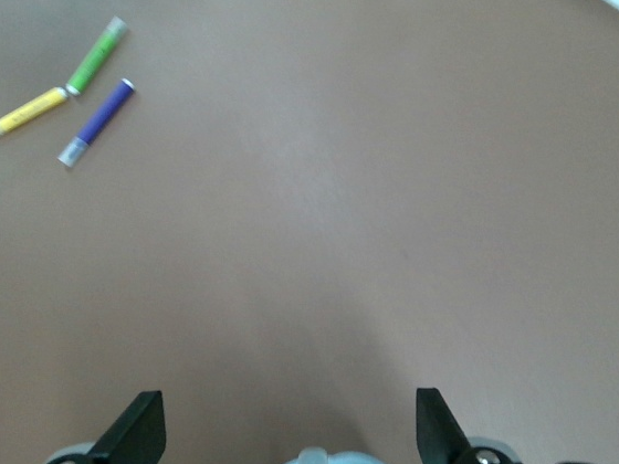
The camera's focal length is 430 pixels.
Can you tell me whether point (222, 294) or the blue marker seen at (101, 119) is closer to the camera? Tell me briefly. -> Looks like point (222, 294).
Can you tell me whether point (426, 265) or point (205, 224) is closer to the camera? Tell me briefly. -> Looks like point (426, 265).
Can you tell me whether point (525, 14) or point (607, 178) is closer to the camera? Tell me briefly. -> Looks like point (607, 178).
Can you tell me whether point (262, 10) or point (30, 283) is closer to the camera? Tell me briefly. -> Looks like point (30, 283).
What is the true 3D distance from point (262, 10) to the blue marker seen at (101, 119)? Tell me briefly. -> Somewhere around 25.1 cm.
